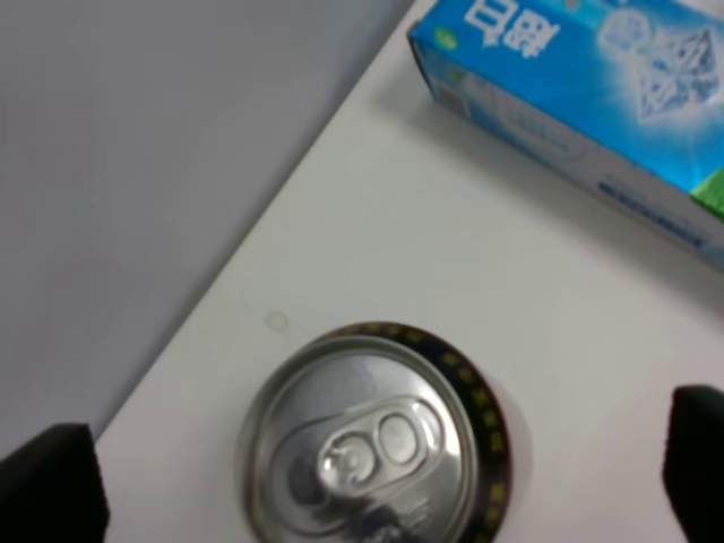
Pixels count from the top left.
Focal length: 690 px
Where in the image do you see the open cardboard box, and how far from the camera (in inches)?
Not in view
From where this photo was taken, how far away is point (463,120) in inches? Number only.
11.7
